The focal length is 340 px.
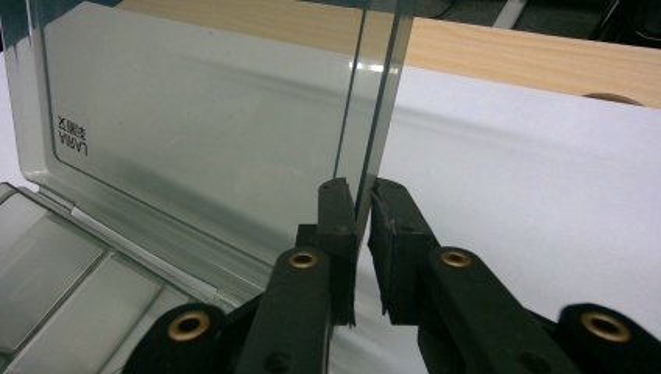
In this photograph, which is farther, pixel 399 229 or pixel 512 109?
pixel 512 109

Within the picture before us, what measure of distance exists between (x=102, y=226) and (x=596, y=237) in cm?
24.0

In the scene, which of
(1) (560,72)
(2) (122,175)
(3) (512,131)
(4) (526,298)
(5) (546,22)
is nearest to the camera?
(4) (526,298)

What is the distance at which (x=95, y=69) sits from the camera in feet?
0.516

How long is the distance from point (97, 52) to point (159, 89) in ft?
0.126

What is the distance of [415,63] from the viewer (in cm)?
28.2

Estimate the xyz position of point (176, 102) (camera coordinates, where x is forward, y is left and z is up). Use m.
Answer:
(0.144, 0.065, 0.036)

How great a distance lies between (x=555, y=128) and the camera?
194mm

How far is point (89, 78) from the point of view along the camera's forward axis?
0.161 m

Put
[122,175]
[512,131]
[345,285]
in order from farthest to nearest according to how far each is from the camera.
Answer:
1. [512,131]
2. [122,175]
3. [345,285]

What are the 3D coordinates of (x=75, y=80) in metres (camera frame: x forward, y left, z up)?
(0.164, 0.124, 0.052)

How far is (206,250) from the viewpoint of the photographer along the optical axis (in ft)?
0.503

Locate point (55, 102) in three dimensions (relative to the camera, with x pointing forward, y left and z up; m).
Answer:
(0.171, 0.140, 0.043)

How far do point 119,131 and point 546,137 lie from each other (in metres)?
0.227

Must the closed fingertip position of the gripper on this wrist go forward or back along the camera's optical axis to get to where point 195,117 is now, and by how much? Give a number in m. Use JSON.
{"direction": "forward", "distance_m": 0.029}

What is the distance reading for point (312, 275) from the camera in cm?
6.6

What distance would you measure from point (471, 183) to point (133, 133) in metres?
0.174

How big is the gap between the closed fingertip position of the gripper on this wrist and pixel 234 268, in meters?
0.066

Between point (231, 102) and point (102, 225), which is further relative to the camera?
point (102, 225)

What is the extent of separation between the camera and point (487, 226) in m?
0.168

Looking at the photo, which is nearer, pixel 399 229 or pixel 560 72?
pixel 399 229

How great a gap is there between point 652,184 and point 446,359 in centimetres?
17.4

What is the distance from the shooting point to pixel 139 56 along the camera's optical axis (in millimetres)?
144

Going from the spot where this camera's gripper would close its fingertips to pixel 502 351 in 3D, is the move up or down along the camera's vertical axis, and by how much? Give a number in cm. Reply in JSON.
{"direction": "down", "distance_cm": 1.7}

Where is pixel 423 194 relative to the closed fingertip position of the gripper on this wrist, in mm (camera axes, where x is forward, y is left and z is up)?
(72, -42, 2)

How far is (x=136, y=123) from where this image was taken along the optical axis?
159 mm

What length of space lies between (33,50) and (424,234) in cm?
20.5
